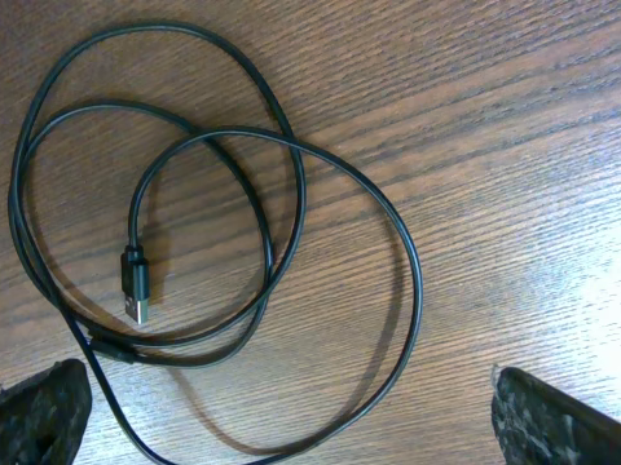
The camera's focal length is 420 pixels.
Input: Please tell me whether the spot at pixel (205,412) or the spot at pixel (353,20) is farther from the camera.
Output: The spot at pixel (205,412) is deeper.
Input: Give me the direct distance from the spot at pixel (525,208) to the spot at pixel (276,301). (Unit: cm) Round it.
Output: The distance is about 10 centimeters.
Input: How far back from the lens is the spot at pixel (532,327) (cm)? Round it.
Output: That's 17 centimeters.
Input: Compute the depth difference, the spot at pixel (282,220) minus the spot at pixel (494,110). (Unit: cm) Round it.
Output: Around 2 centimeters deeper.
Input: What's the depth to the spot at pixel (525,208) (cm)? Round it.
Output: Depth: 15 centimeters.
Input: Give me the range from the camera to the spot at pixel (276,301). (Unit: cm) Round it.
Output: It's roughly 18 centimeters from the lens.
